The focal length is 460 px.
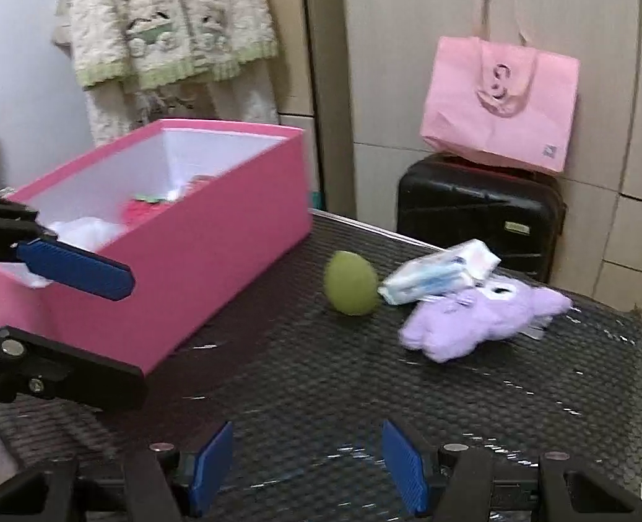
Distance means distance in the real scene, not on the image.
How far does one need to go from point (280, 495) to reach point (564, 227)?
107.0 cm

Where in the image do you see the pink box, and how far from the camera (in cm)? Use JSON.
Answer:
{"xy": [164, 261], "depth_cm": 31.0}

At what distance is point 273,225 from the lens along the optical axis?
1.376ft

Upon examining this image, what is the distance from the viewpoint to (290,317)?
36.8 cm

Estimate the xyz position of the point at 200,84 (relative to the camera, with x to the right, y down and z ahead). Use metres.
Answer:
(-0.394, -0.600, 1.431)

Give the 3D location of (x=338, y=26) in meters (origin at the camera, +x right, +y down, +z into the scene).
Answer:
(0.049, -0.627, 1.116)

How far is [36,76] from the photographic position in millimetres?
1322

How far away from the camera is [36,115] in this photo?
137.4 cm

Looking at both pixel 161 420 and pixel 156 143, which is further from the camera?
pixel 156 143

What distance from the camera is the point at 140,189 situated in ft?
1.691

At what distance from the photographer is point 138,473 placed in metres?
0.079

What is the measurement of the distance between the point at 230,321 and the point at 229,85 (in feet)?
3.706

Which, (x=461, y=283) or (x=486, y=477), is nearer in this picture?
(x=486, y=477)

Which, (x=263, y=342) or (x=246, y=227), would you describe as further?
(x=246, y=227)

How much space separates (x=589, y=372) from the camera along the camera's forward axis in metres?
0.293

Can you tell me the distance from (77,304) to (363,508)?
0.205 m

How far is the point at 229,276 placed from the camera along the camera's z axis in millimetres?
383

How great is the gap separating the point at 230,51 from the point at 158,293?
1072 mm
